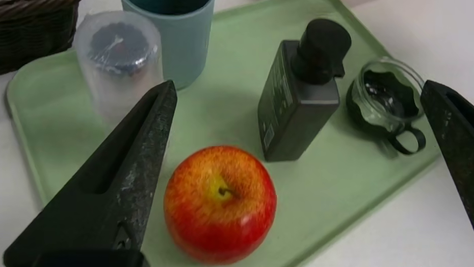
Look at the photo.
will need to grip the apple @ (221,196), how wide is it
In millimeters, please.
74 millimeters
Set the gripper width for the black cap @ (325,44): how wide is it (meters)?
0.031 meters
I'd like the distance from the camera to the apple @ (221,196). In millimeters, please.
214 millimeters
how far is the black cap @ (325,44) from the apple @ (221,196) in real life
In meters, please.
0.120 meters
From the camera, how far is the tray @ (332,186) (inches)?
12.1 inches
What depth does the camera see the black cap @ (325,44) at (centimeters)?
21.4 centimeters
